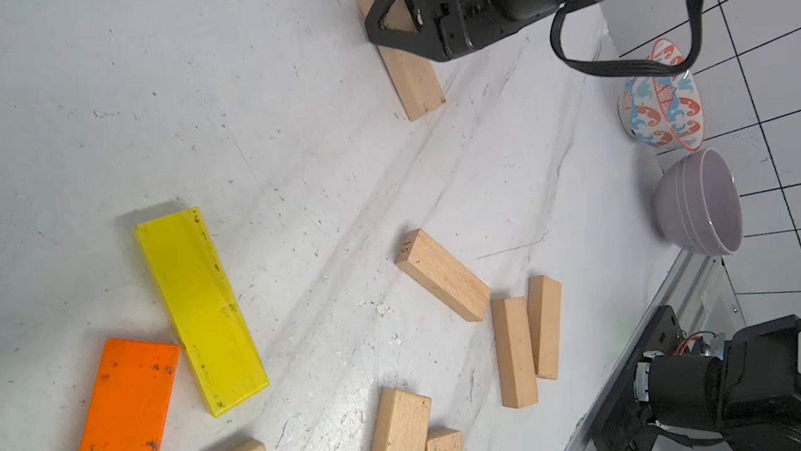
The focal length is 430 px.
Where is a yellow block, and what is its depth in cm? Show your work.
Pixel: (175, 238)
Edge pixels: (164, 216), (243, 401)
Apparent span = √((243 − 164)² + (401 − 216)²) = 201 px
True span ≈ 8.8 cm
Depth = focal length × true span / apparent span = 430 × 8.8 / 201 = 18.8 cm
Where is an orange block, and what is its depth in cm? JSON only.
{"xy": [128, 408], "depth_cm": 17.7}
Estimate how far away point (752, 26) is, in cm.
49.1
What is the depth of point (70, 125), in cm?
19.2
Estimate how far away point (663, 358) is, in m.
0.416
